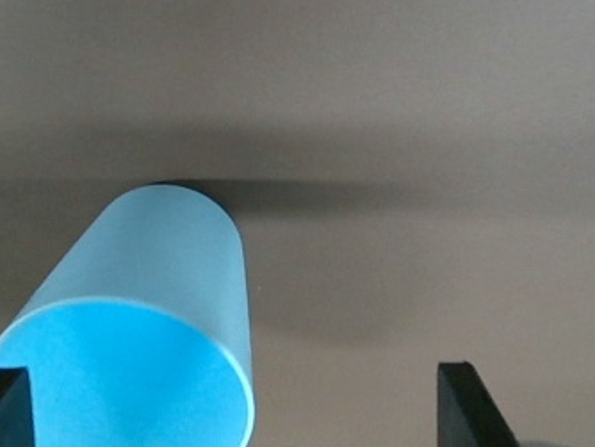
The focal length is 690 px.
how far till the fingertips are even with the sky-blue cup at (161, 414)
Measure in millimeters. Estimated 60 mm.
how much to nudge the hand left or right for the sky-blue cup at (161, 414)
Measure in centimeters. Approximately 2.9 cm left.
